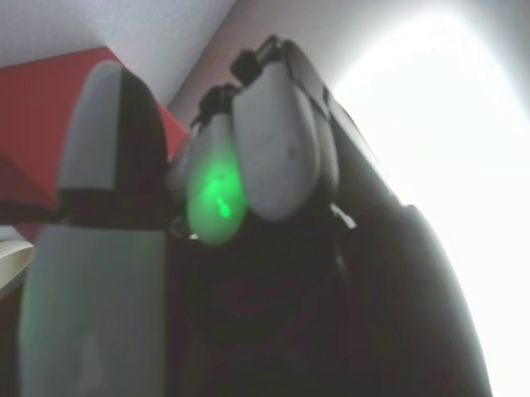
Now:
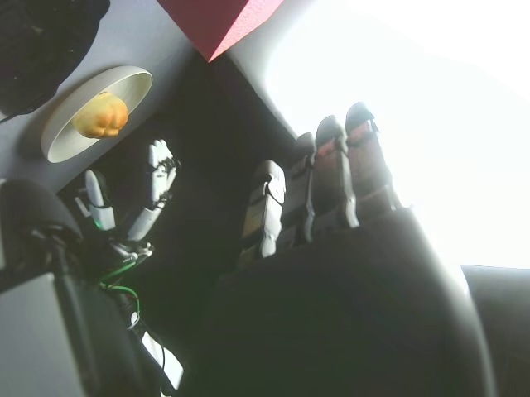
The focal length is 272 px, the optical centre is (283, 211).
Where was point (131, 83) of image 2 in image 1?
[12, 258]
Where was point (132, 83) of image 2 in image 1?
[13, 257]
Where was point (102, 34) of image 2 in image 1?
out of view
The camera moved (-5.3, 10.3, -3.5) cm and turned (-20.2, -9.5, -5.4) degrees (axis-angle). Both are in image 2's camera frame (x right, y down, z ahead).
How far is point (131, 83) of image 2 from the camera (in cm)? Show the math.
Match in image 1: (12, 258)
Lens distortion: too large to triangulate
Estimated depth ≈ 44.5 cm
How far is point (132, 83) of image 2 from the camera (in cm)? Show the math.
Match in image 1: (13, 257)
Lens distortion: too large to triangulate
Estimated depth ≈ 44.3 cm
